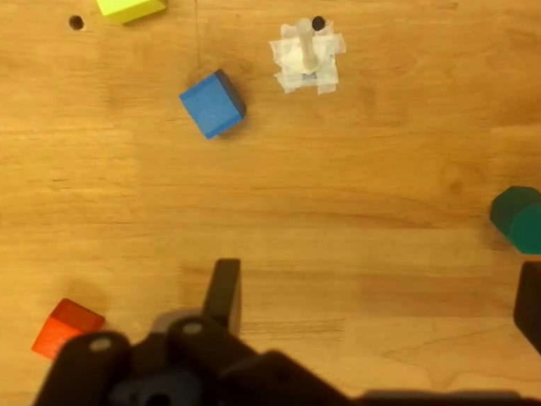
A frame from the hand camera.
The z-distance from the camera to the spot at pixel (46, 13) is 34.8 centimeters.
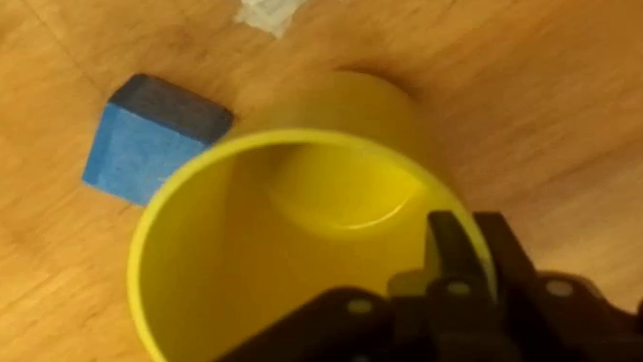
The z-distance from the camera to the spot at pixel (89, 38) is 22.3 centimeters.
